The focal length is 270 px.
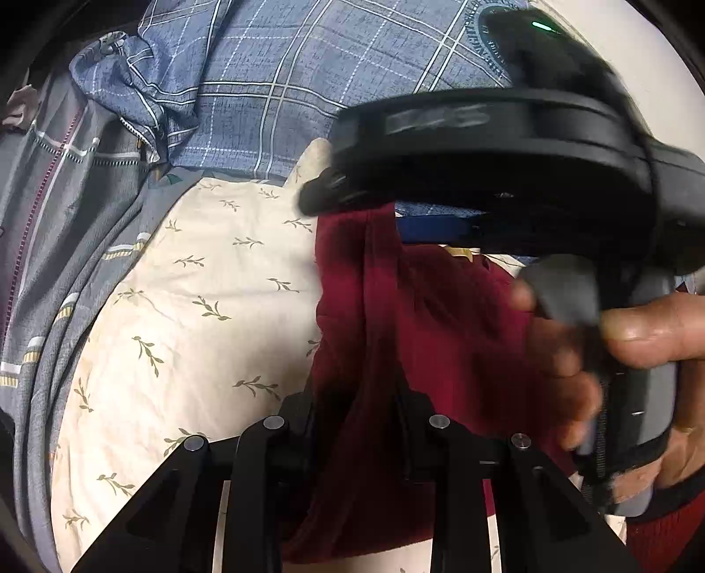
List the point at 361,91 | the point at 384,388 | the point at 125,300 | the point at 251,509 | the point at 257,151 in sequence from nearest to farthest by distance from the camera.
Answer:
1. the point at 251,509
2. the point at 384,388
3. the point at 125,300
4. the point at 361,91
5. the point at 257,151

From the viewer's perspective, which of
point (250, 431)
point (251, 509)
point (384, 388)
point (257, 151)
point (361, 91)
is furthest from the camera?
point (257, 151)

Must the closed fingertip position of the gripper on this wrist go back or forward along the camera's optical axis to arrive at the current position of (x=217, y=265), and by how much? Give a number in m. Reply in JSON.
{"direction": "forward", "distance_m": 0.032}

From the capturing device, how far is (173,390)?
10.8 cm

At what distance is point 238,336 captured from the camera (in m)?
0.137

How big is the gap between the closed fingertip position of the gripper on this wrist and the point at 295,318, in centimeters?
5.2

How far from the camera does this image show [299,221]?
0.742ft

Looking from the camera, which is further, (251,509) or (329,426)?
(329,426)

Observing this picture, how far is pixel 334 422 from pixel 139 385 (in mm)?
101

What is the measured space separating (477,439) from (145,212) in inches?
10.32

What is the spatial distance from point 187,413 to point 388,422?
0.095 metres

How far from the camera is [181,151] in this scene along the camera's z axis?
241mm

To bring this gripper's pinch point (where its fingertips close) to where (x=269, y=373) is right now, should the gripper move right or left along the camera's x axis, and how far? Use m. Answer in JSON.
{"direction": "left", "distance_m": 0.045}

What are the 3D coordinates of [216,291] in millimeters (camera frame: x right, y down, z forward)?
(-83, -5, 147)

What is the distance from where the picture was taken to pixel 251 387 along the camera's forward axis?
0.128 meters

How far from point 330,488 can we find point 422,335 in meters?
0.101

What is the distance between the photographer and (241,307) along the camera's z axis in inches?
5.74

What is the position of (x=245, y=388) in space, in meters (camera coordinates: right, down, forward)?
(-0.057, 0.045, 0.127)

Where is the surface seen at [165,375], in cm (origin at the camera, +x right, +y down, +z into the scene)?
(-9.7, 3.8, 11.0)

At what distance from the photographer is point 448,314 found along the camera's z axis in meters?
0.179

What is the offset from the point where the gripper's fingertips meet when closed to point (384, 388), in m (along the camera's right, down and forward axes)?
(0.011, -0.001, -0.030)

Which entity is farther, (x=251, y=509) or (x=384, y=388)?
(x=384, y=388)

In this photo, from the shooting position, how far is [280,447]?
7.4cm

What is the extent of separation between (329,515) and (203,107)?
0.373 metres

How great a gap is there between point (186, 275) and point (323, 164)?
0.166m

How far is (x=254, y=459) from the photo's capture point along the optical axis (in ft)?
0.203

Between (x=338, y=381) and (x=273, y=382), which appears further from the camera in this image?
(x=273, y=382)
